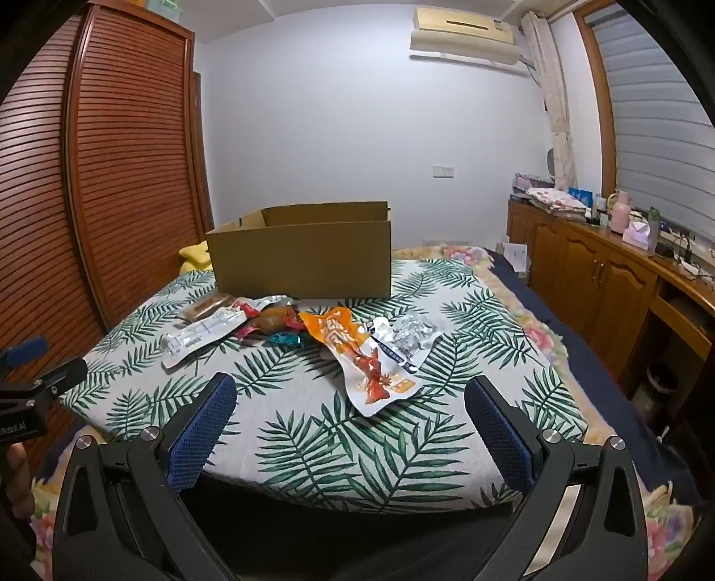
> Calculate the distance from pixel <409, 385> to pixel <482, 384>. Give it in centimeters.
16.4 centimeters
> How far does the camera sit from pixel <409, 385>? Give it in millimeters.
250 millimeters
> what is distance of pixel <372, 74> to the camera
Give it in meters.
1.604 meters
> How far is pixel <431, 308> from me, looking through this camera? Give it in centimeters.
40.0 centimeters
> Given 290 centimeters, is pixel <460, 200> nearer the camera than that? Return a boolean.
true
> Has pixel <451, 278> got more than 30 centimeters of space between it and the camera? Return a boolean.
true
